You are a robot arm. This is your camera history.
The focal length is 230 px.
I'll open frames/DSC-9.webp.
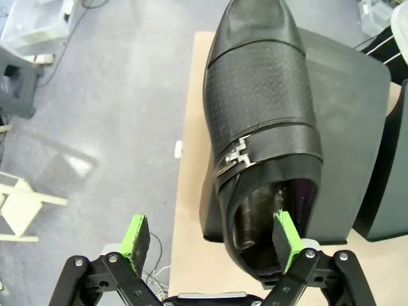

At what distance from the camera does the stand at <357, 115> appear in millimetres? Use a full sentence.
From where the picture was taken, the stand at <357, 115> is about 229mm away.

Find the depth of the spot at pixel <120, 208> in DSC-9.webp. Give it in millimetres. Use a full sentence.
The spot at pixel <120, 208> in DSC-9.webp has a depth from the camera of 1163mm.

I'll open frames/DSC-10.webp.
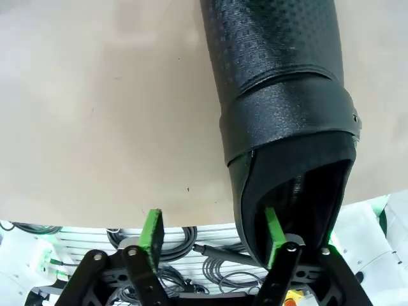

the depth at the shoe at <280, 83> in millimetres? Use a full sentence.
The scene depth at the shoe at <280, 83> is 85mm.

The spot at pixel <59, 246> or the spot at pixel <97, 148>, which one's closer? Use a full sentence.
Comparing how far the spot at pixel <97, 148> and the spot at pixel <59, 246> are from the camera, the nearer is the spot at pixel <97, 148>.

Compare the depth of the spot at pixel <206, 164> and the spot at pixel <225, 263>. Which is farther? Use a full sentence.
Of the spot at pixel <206, 164> and the spot at pixel <225, 263>, the more remote from the camera is the spot at pixel <225, 263>.

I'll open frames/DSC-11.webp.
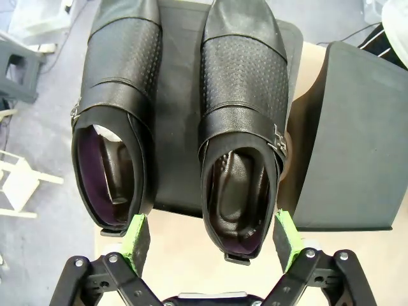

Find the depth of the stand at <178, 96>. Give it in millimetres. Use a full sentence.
From where the picture was taken, the stand at <178, 96> is about 248mm away.

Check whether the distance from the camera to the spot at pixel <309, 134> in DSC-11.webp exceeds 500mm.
No

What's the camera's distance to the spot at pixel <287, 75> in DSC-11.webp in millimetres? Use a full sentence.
Relative to the camera, the spot at pixel <287, 75> in DSC-11.webp sits at a depth of 233mm.

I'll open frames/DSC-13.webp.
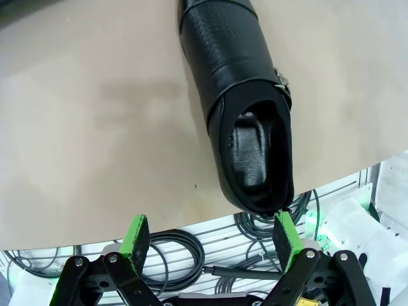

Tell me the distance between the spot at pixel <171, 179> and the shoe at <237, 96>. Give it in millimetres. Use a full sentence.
The spot at pixel <171, 179> and the shoe at <237, 96> sit about 139mm from each other.

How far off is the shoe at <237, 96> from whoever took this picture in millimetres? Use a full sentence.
The shoe at <237, 96> lies at roughly 162mm from the camera.

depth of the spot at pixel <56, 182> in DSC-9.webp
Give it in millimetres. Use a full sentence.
The z-distance from the camera to the spot at pixel <56, 182> in DSC-9.webp is 1143mm.

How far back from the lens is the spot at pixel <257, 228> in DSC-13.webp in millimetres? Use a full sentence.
Measured from the camera, the spot at pixel <257, 228> in DSC-13.webp is 471mm away.

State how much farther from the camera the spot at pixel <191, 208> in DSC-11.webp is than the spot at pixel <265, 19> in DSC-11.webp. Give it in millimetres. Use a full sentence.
The extra depth of the spot at pixel <191, 208> in DSC-11.webp over the spot at pixel <265, 19> in DSC-11.webp is 90mm.

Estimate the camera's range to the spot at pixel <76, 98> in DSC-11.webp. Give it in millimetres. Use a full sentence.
The spot at pixel <76, 98> in DSC-11.webp sits 1210mm from the camera.

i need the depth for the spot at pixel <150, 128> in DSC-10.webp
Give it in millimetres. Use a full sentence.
The spot at pixel <150, 128> in DSC-10.webp appears at a camera distance of 173mm.

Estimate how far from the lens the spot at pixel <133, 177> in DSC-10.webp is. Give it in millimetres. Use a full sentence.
The spot at pixel <133, 177> in DSC-10.webp sits 196mm from the camera.

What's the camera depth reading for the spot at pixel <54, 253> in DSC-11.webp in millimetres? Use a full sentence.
The spot at pixel <54, 253> in DSC-11.webp has a depth from the camera of 1259mm.

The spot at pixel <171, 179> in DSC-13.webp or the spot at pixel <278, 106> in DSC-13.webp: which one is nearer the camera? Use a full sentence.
From the camera's viewpoint, the closer of the spot at pixel <171, 179> in DSC-13.webp and the spot at pixel <278, 106> in DSC-13.webp is the spot at pixel <278, 106> in DSC-13.webp.

